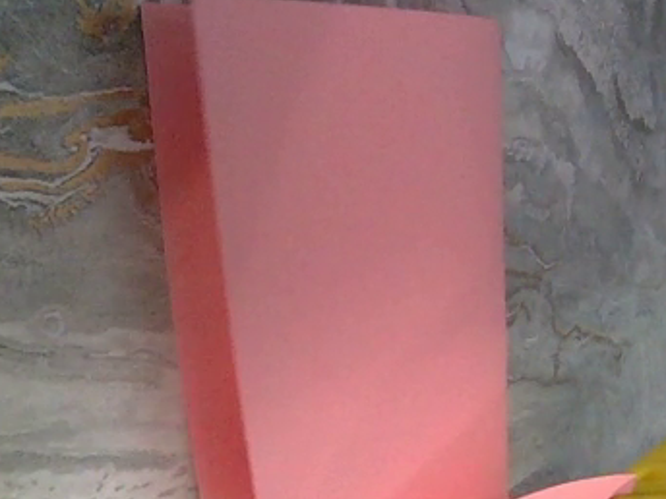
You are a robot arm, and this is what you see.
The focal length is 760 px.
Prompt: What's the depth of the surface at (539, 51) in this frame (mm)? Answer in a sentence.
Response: Along the camera's viewing axis, the surface at (539, 51) is 197mm out.

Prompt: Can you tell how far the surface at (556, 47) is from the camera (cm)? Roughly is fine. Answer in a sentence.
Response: The surface at (556, 47) has a depth from the camera of 20cm.

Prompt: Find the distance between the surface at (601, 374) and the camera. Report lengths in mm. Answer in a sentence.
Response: The surface at (601, 374) has a depth from the camera of 258mm.

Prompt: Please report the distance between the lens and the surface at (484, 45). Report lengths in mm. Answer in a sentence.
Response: The camera sees the surface at (484, 45) at a depth of 170mm.

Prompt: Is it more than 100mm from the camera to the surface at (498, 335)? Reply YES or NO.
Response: YES

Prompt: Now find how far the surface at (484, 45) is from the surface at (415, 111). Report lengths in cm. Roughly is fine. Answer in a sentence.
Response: A straight line from the surface at (415, 111) to the surface at (484, 45) would be 3cm long.

